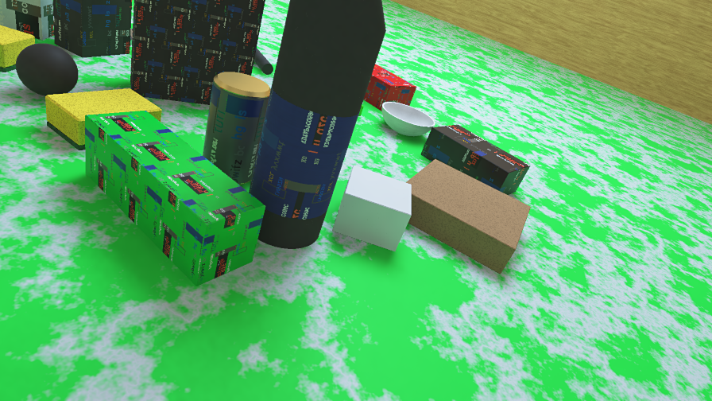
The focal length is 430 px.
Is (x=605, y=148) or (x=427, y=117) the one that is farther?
(x=605, y=148)

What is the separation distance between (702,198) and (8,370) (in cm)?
150.6

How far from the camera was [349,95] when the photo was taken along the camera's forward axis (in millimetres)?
381

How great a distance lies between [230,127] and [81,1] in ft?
1.34

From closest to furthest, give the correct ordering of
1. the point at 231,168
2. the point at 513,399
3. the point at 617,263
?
the point at 513,399 < the point at 231,168 < the point at 617,263

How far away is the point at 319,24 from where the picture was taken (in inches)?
13.57

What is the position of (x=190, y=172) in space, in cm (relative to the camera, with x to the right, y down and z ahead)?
(-15.4, -2.6, 39.8)

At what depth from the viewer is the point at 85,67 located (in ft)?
2.25

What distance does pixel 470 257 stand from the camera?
55.6cm

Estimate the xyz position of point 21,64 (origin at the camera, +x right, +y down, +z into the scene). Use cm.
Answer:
(-41.4, -16.8, 53.0)

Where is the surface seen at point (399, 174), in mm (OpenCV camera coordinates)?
(71, -43, 707)

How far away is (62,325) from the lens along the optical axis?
30.8cm

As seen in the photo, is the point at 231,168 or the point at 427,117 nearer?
the point at 231,168

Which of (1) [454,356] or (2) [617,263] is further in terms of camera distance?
(2) [617,263]

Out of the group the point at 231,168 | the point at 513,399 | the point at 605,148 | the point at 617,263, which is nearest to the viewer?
the point at 513,399

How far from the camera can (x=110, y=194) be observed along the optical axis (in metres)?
0.43

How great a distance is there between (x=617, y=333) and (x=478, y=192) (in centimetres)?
24.9

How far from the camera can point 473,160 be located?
0.74m

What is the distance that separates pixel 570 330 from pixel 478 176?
0.32 meters

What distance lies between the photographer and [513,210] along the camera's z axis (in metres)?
0.62

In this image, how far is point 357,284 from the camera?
444mm

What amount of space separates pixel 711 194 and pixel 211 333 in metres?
1.50

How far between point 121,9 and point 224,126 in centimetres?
43.3
